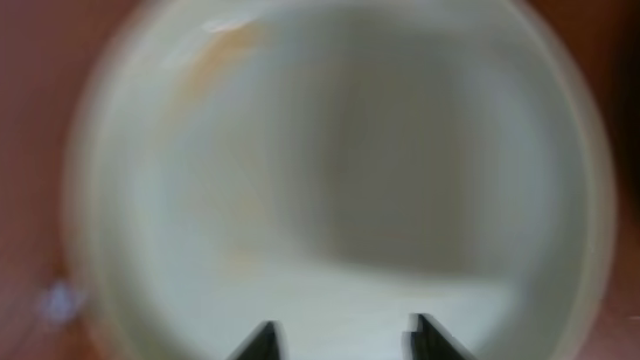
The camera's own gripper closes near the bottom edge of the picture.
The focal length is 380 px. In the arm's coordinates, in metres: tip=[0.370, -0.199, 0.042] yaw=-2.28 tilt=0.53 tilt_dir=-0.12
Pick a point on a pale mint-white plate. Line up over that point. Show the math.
Pale mint-white plate: at (341, 177)
Going straight down, the gripper lands at: (374, 306)
Error right in the image ≈ -0.012 m
Error up in the image ≈ 0.046 m
Image right, in the arm's axes = (cos(yaw), sin(yaw)) = (cos(-2.28), sin(-2.28)) = (-0.651, -0.759)
Image up, in the arm's axes = (-sin(yaw), cos(yaw)) = (0.759, -0.651)
Move = error right × image right + error up × image up = -0.012 × (-0.651, -0.759) + 0.046 × (0.759, -0.651) = (0.043, -0.021) m
Goal = tip + move = (0.370, -0.199) + (0.043, -0.021) = (0.413, -0.220) m
Distance to move = √(0.043² + (-0.021)²) = 0.048 m
Already lined up (within 0.02 m)? 0.048 ≥ 0.02, so no
